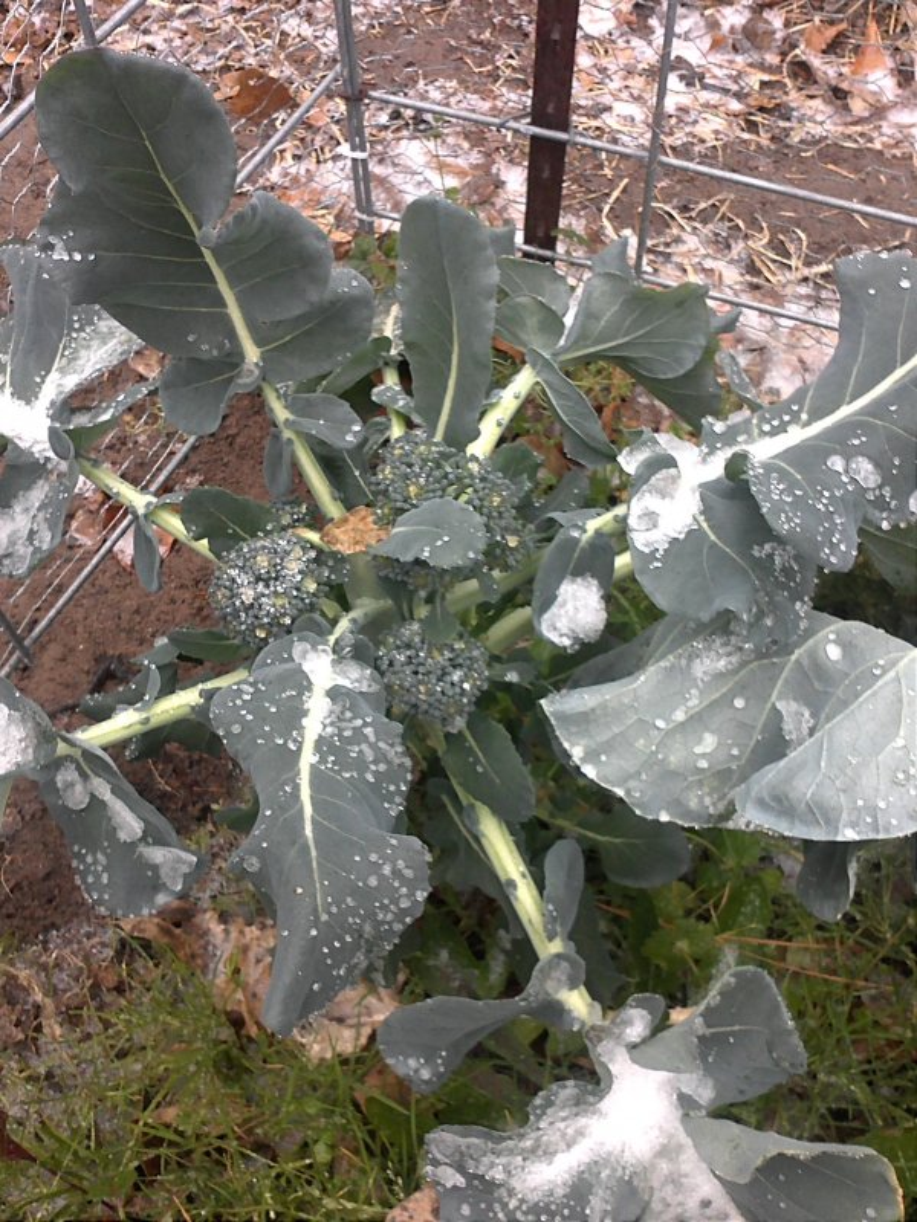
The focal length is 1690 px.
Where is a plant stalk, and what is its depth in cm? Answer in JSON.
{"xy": [274, 393], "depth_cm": 99.7}
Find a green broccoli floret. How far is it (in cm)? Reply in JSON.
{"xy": [457, 481], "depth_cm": 95.0}
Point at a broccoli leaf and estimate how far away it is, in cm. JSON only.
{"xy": [321, 819], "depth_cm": 83.5}
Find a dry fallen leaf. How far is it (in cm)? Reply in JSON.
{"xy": [347, 1022], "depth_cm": 113.2}
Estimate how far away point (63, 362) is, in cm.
101.6
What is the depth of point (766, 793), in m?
0.830
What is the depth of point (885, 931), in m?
1.163
